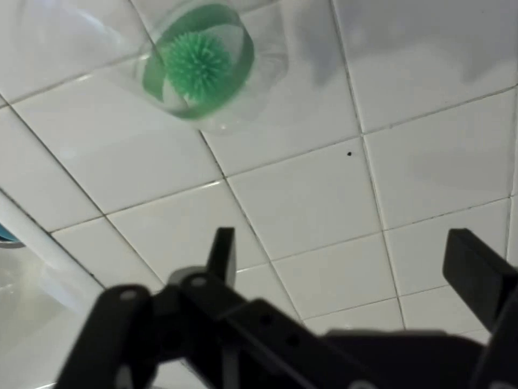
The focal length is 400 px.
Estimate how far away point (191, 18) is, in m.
0.24
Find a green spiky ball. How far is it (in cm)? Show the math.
Pixel: (196, 55)
Edge pixels: (178, 36), (216, 92)
Span in pixels = √((216 − 178)² + (92 − 36)²) = 68 px
True span ≈ 4.0 cm
Depth = focal length × true span ÷ span in pixels = 400 × 4.0 ÷ 68 = 23.5 cm
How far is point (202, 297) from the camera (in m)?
0.11
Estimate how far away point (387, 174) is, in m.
0.32
